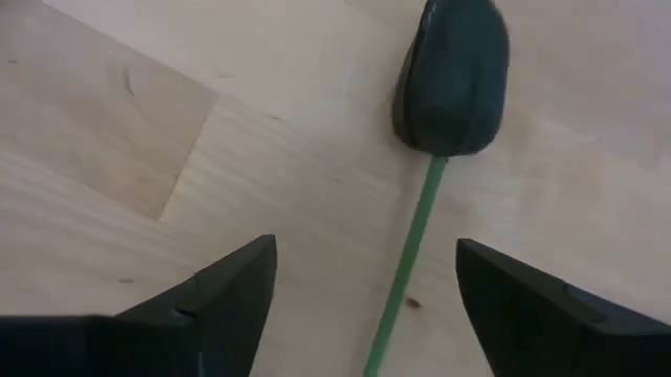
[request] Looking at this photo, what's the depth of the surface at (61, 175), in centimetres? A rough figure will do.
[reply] About 11 centimetres.
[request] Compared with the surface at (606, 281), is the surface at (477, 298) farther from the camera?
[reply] No
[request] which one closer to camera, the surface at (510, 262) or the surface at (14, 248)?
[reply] Looks like the surface at (510, 262).
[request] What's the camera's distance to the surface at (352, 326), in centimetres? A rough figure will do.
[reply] It's 12 centimetres away.
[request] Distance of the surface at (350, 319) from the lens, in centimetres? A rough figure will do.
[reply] 12 centimetres.
